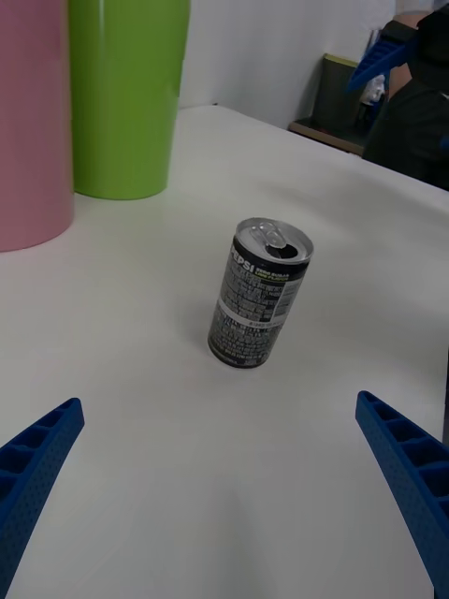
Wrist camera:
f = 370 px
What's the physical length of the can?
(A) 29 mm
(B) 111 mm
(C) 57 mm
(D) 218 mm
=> B
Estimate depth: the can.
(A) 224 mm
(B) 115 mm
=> A
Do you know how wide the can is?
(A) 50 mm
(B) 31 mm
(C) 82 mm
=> A
